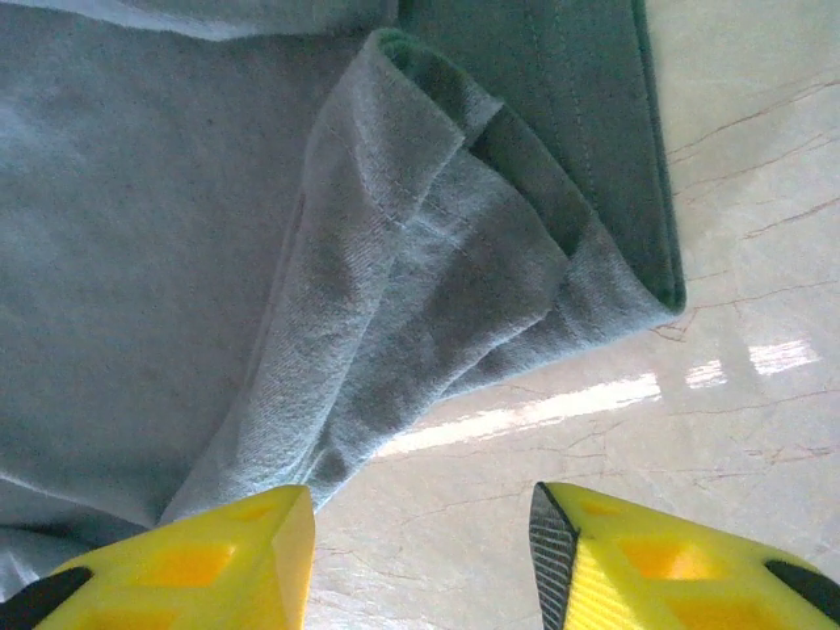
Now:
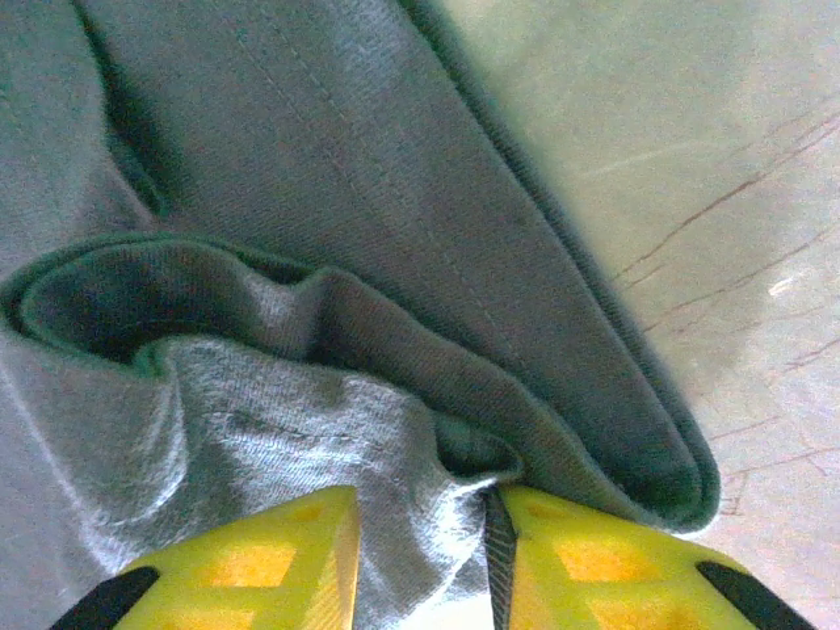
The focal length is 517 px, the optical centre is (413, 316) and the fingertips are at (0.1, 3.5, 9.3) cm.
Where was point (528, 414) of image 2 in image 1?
[591, 225]
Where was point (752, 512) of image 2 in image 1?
[691, 340]
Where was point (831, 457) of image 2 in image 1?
[748, 304]
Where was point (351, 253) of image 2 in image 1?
[516, 91]
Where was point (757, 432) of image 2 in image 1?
[712, 280]
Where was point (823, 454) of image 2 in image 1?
[745, 302]
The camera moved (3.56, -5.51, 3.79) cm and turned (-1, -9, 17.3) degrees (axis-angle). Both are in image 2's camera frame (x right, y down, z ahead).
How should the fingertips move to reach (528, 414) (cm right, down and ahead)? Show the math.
Match in image 1: (591, 225)
Lens distortion: small
Corrected for the turn = (591, 225) rotated by (1, 9, -17.3) degrees = (647, 144)
Parallax in y = 144 - 414 = -270 px
Pixels from centre = 144 - 316 = -172 px
Depth = (focal length * move down - pixels from centre * move ahead) / parallax = (517 * (-5.51) - (-172) * 3.79) / (-270) = (-2848.67 - (-651.88)) / (-270) = -2196.79 / (-270) = 8.1 cm
Right of the camera = (x - centre x) * depth / focal length = (528 - 413) * 8.1 / 517 = 1.8 cm
Down from the camera = (y - centre y) * depth / focal length = (414 - 316) * 8.1 / 517 = 1.5 cm
Offset = (right, down, depth) - fingertips = (1.8, 1.5, 8.1) - (0.1, 3.5, 9.3) = (1.7, -2.0, -1.2) cm
If I closed now, would that point be between the fingertips? no
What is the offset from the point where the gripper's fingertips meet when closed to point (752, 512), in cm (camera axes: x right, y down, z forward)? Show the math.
Match in image 1: (691, 340)
Lens distortion: small
Corrected for the turn = (691, 340) rotated by (1, 9, -17.3) degrees = (798, 227)
Parallax in y = 227 - 512 = -285 px
Pixels from centre = 227 - 316 = -89 px
Depth = (focal length * move down - pixels from centre * move ahead) / parallax = (517 * (-5.51) - (-89) * 3.79) / (-285) = (-2848.67 - (-337.31)) / (-285) = -2511.36 / (-285) = 8.8 cm
Right of the camera = (x - centre x) * depth / focal length = (752 - 413) * 8.8 / 517 = 5.8 cm
Down from the camera = (y - centre y) * depth / focal length = (512 - 316) * 8.8 / 517 = 3.3 cm
Offset = (right, down, depth) - fingertips = (5.8, 3.3, 8.8) - (0.1, 3.5, 9.3) = (5.7, -0.2, -0.5) cm
If I closed now, would that point be between the fingertips? no
